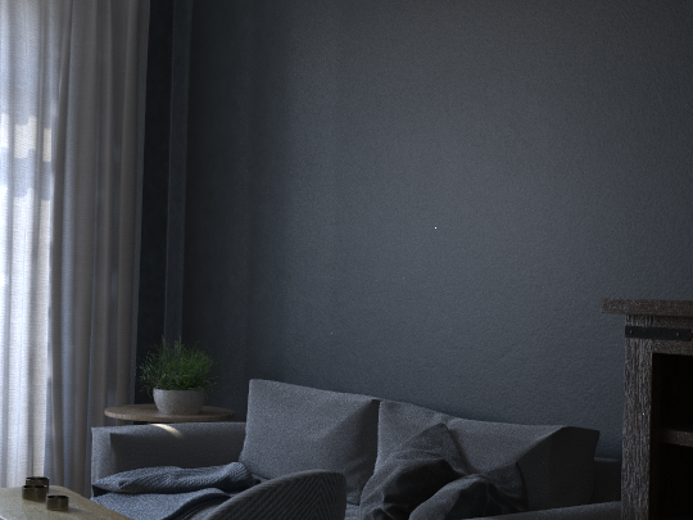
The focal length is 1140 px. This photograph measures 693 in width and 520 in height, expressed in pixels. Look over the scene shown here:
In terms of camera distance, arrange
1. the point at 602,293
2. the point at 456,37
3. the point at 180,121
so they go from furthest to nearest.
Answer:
1. the point at 180,121
2. the point at 456,37
3. the point at 602,293

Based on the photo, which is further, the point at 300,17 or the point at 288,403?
the point at 300,17

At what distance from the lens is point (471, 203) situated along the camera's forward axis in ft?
13.5

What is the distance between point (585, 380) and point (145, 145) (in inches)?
124

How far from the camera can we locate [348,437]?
4.08 meters

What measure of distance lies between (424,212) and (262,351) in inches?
50.5

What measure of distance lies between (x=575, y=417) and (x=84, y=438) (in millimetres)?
2787

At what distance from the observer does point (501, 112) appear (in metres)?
4.01

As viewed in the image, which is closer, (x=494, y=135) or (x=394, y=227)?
(x=494, y=135)

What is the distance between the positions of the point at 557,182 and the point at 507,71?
0.47 meters

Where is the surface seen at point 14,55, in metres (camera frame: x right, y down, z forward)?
(-1.59, -0.98, 5.38)

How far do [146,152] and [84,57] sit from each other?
0.64 m

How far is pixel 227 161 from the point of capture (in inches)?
219

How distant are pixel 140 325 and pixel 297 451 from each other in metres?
1.99

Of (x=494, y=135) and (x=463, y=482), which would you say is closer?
(x=463, y=482)

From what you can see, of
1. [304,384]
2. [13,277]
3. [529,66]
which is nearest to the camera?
[529,66]

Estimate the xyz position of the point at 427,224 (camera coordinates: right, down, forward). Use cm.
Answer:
(30, -13, 431)

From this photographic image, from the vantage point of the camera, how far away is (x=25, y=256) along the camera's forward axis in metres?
5.44

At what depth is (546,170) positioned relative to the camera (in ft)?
12.6

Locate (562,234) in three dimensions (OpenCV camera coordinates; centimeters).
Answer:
(70, -8, 375)

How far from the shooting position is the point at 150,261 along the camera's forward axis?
6015 millimetres

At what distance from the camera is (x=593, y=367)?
3.62 metres

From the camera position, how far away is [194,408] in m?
5.01
